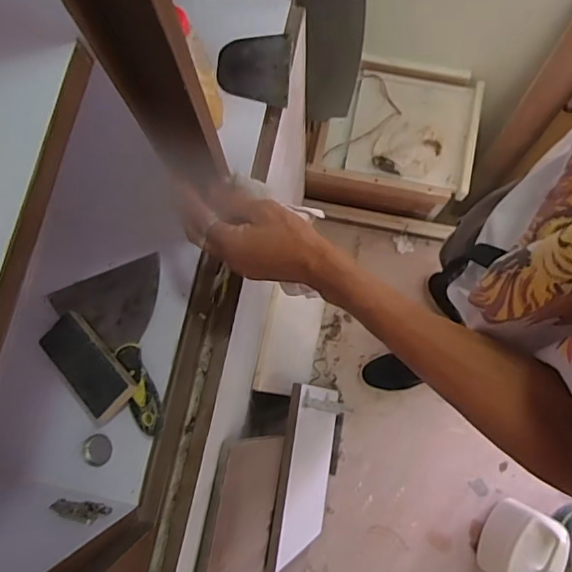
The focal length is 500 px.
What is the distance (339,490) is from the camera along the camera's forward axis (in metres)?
1.268

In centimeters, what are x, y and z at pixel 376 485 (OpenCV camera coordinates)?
(22.9, 50.5, 127.2)

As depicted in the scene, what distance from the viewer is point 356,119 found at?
1.301 meters

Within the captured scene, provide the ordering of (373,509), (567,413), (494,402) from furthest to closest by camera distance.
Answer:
(373,509), (494,402), (567,413)

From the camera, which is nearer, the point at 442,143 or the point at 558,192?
the point at 558,192

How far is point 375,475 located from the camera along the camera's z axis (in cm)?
128.1

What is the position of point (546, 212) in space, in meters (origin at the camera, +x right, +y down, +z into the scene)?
(0.221, -0.062, 0.426)

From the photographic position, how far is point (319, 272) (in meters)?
0.434

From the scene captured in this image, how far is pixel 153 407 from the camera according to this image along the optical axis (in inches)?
22.36

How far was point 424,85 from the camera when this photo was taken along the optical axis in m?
1.322

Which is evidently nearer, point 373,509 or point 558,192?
point 558,192

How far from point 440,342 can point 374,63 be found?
3.654 ft

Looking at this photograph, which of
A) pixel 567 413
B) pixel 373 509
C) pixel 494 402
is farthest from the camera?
pixel 373 509

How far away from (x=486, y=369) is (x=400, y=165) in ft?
3.207

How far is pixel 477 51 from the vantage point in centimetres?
117.5

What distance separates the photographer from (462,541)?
1.256 m

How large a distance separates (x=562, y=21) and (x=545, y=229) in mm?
907

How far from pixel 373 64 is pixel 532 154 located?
0.461m

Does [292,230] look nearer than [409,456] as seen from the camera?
Yes

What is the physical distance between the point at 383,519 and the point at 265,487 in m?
0.493

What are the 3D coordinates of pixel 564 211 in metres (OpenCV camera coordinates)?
(0.221, -0.059, 0.397)

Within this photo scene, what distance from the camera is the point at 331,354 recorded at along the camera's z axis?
1349mm

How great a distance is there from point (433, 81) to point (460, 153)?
8.33 inches
